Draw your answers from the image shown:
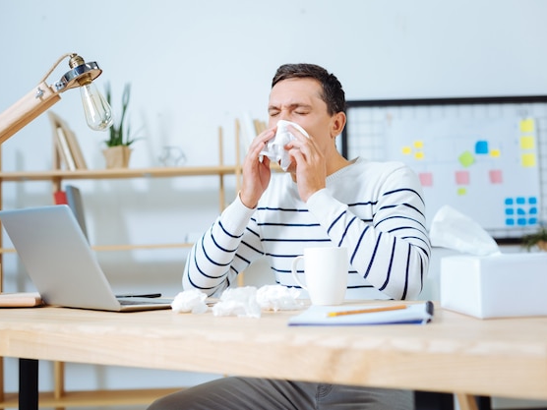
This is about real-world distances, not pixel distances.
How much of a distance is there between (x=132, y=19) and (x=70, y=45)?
0.34 metres

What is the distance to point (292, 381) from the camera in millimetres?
1223

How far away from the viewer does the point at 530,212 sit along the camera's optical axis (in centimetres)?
311

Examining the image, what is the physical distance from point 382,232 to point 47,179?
2208mm

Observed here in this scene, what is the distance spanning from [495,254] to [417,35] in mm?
2505

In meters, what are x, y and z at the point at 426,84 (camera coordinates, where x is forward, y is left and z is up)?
(3.16, -0.76, 0.60)

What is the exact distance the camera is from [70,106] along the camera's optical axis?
10.4 feet

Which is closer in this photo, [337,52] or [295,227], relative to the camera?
[295,227]

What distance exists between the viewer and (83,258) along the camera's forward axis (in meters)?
0.92

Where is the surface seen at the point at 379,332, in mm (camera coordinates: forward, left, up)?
(634, -106, -128)

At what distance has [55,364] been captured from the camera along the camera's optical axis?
2921 millimetres

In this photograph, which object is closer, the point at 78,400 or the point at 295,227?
the point at 295,227

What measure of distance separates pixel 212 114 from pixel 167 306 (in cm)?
220

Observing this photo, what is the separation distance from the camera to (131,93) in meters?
3.17

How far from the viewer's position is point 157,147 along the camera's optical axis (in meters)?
3.15

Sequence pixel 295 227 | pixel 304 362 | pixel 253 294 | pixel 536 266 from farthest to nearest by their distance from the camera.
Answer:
pixel 295 227, pixel 253 294, pixel 536 266, pixel 304 362

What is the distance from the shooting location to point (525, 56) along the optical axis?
318 centimetres

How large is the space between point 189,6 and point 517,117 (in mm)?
1734

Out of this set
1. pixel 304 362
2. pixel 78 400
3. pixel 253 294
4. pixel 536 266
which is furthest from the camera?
pixel 78 400

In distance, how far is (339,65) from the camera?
316 centimetres

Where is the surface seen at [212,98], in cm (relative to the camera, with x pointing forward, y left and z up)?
(316, 31, 53)

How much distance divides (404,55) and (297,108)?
1695 mm

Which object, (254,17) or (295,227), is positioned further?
(254,17)
